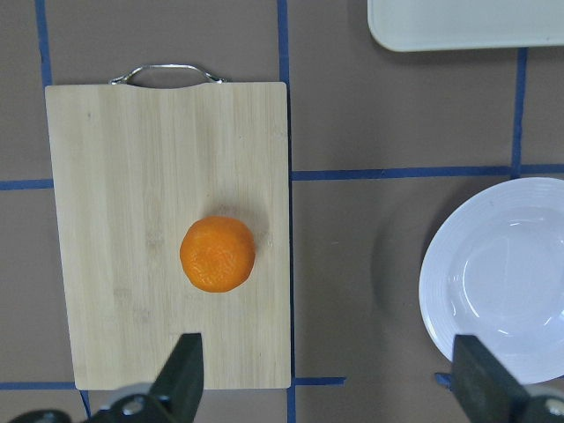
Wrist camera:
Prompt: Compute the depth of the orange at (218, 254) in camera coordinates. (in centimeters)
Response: 32.2 centimeters.

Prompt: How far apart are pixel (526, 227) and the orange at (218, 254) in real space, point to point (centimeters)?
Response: 28.6 centimeters.

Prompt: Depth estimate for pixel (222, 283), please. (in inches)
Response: 12.9 inches.

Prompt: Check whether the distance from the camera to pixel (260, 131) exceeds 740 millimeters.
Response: No.

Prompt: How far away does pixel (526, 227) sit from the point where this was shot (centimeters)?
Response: 38.2 centimeters.

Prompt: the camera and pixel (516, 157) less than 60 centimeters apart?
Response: Yes.

